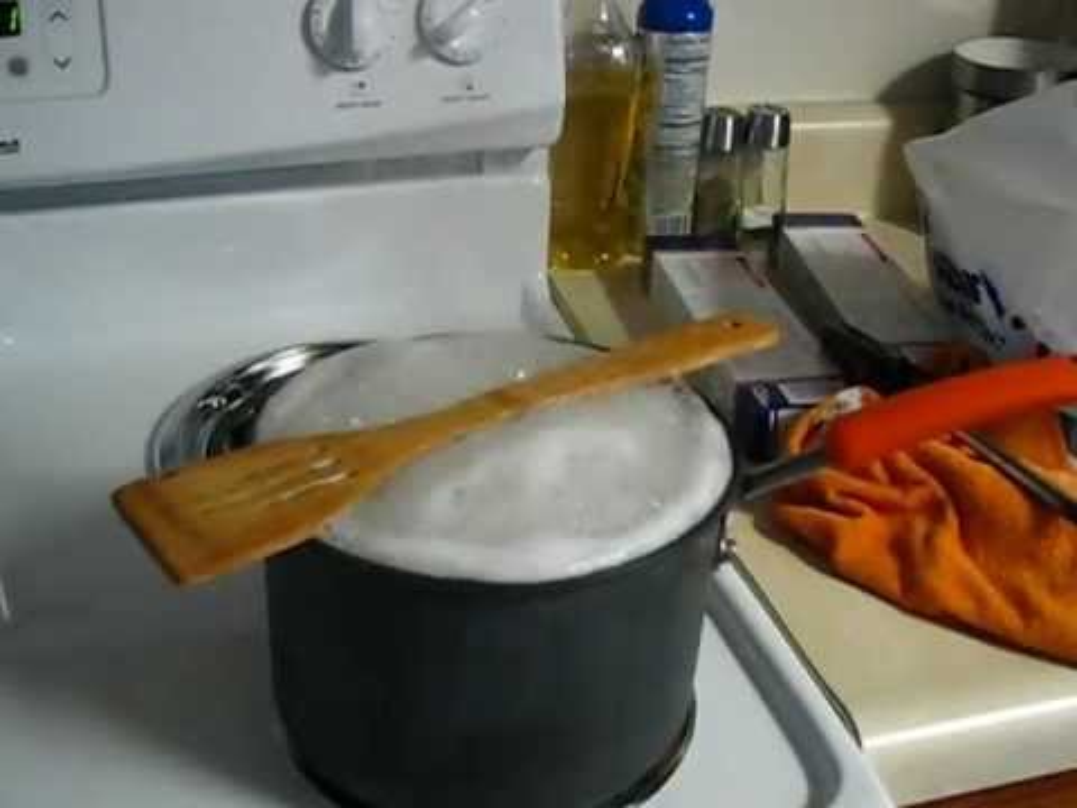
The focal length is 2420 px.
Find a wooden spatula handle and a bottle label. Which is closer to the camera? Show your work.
Wooden spatula handle: at (609, 373), depth ≈ 113.8 cm
Bottle label: at (676, 129), depth ≈ 162.3 cm
Compare the depths: 113.8 < 162.3
Closer to the camera: wooden spatula handle
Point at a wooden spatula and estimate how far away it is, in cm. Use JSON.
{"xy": [364, 461], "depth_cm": 107.2}
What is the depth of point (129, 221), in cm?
139.6
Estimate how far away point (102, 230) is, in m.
1.39
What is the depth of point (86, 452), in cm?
131.6
